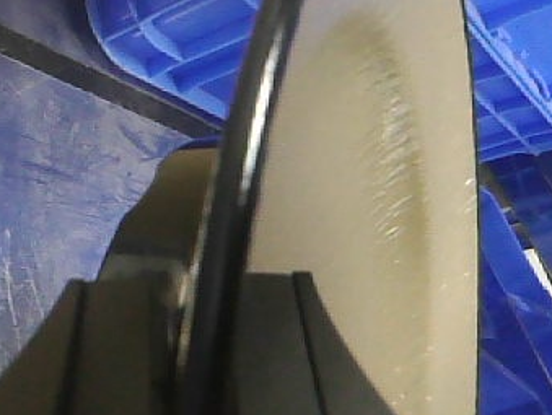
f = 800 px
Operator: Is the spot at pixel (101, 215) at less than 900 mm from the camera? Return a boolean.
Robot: true
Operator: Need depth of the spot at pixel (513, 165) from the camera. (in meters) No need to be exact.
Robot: 0.76 m
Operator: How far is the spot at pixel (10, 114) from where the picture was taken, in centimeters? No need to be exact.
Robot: 32 cm
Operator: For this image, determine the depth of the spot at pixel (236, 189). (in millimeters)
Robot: 92 mm
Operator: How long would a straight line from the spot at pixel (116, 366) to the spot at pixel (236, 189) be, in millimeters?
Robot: 24 mm
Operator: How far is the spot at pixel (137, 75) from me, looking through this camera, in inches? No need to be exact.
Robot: 16 in
